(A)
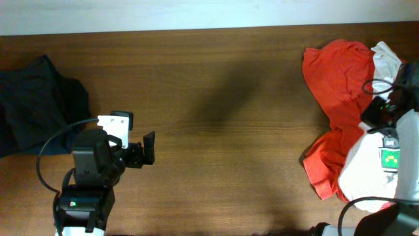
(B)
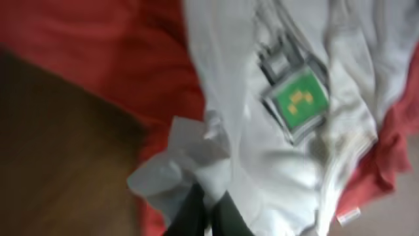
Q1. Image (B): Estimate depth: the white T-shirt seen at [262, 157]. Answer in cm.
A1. 27.4 centimeters from the camera.

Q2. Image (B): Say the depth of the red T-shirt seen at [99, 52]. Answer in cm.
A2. 25.4 centimeters.

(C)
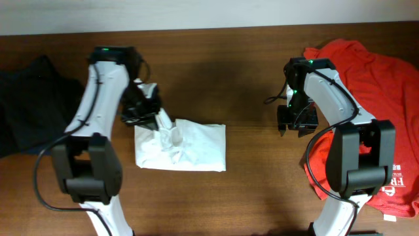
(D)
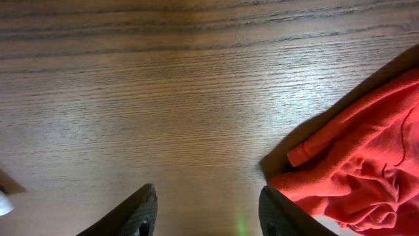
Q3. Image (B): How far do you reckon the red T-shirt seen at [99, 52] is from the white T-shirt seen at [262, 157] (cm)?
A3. I'd say 24.0 centimeters.

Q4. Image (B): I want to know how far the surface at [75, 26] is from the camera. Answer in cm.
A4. The camera is 25.1 centimeters from the surface at [75, 26].

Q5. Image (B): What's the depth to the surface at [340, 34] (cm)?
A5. It's about 24.8 centimeters away.

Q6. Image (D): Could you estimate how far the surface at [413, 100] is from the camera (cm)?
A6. Its depth is about 13.0 centimeters.

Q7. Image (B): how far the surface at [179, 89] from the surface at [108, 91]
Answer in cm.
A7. Somewhere around 8.7 centimeters.

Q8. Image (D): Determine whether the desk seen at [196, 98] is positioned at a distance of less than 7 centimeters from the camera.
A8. No

